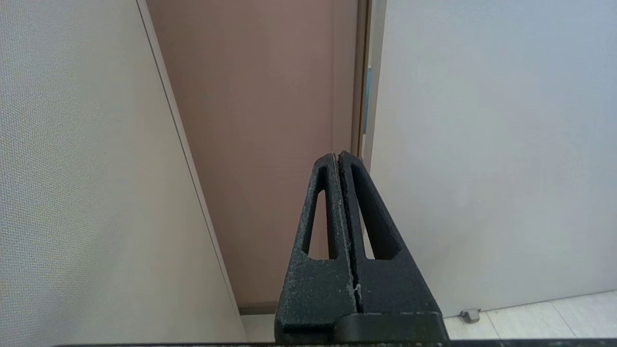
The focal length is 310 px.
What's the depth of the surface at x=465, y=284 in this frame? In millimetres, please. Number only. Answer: 732
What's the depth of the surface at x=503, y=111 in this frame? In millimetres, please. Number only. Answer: 473
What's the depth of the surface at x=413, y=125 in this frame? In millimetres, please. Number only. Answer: 476
